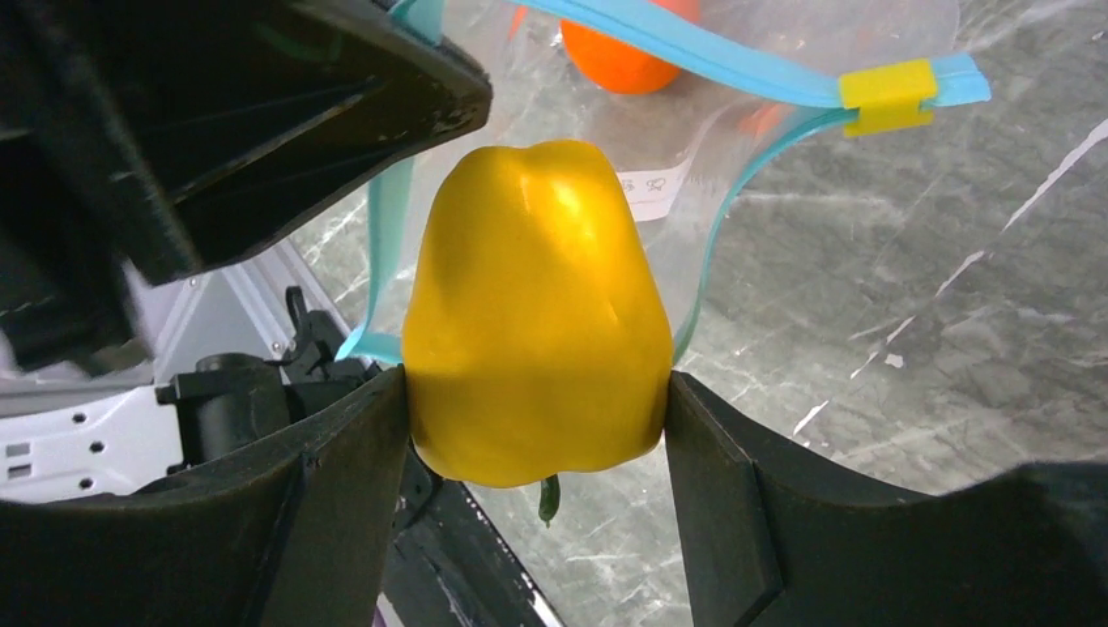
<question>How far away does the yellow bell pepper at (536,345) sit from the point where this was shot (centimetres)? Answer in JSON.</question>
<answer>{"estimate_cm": 13.0}</answer>
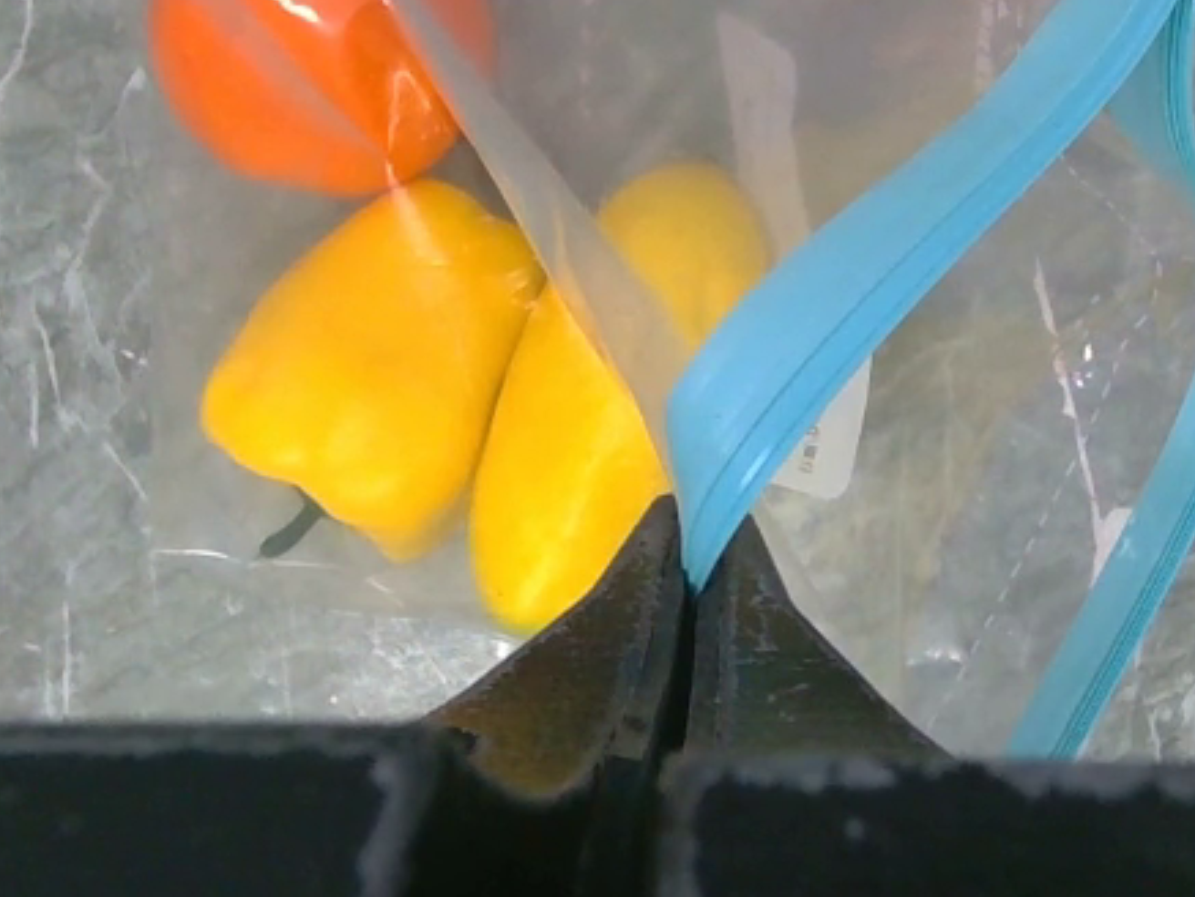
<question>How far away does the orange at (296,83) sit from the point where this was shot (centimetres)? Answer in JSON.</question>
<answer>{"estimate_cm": 25.9}</answer>
